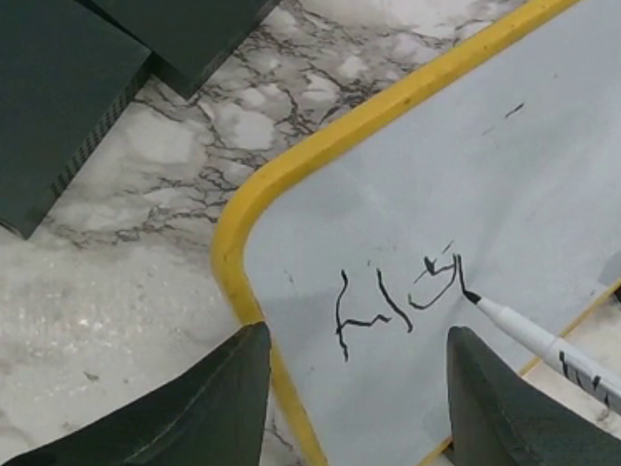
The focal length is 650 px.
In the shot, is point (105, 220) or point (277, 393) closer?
point (277, 393)

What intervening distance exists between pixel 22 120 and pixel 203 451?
23.1 centimetres

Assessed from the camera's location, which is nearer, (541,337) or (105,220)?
(541,337)

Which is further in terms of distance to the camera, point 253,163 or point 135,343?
point 253,163

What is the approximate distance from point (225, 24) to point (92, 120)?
0.260 ft

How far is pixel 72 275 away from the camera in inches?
11.89

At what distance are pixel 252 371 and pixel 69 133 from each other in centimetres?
19.8

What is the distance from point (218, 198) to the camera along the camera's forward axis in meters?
0.33

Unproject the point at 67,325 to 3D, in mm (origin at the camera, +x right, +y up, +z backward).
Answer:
(-105, -41, -297)

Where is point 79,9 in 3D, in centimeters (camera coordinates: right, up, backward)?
(-10.1, 9.8, -30.3)

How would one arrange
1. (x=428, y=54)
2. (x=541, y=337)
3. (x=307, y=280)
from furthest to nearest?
(x=428, y=54)
(x=541, y=337)
(x=307, y=280)

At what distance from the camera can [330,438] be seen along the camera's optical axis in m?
0.22

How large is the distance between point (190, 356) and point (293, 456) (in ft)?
0.22

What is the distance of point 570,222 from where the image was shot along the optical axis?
0.24 m

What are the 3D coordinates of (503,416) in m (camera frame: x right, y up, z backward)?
(0.027, -0.026, -0.088)

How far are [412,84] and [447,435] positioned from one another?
0.665 ft

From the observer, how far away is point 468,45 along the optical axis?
15.7cm

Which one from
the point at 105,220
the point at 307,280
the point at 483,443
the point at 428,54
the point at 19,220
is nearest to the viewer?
the point at 483,443

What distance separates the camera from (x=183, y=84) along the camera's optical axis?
1.050 feet

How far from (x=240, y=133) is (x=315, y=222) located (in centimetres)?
19.4

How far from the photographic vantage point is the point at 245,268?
0.476ft

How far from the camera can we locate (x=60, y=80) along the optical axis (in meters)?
0.29

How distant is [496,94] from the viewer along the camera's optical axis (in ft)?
0.55
